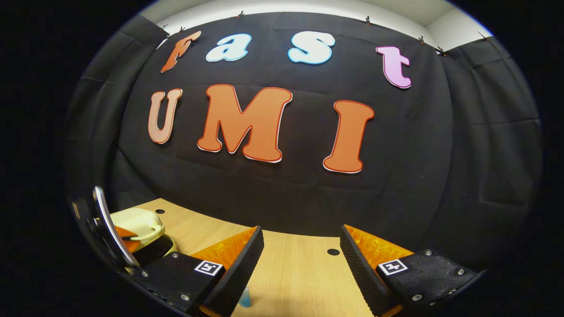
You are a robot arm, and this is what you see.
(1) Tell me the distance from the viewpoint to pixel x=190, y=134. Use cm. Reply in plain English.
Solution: Seen from the camera, pixel x=190, y=134 lies at a depth of 62.3 centimetres.
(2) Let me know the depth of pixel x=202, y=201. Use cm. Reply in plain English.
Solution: Looking through the camera, pixel x=202, y=201 is about 68.8 centimetres away.
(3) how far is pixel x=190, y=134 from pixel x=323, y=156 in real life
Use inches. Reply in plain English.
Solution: As the crow flies, pixel x=323, y=156 to pixel x=190, y=134 is 22.1 inches.
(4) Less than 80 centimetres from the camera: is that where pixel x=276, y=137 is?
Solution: Yep.
